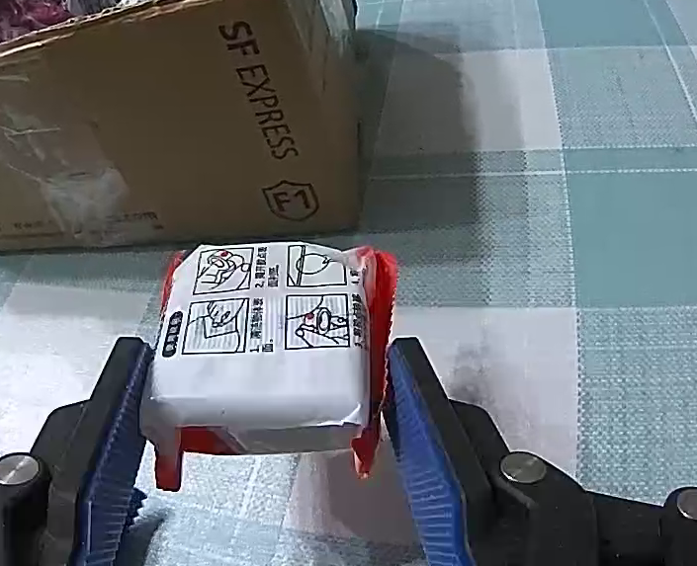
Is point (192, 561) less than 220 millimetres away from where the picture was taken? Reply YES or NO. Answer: YES
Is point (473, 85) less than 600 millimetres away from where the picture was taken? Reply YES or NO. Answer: YES
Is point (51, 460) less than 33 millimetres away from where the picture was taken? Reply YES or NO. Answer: NO
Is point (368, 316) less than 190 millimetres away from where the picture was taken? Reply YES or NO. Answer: YES
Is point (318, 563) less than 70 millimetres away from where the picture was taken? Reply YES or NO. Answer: NO
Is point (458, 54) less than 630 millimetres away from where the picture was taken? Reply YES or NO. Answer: YES
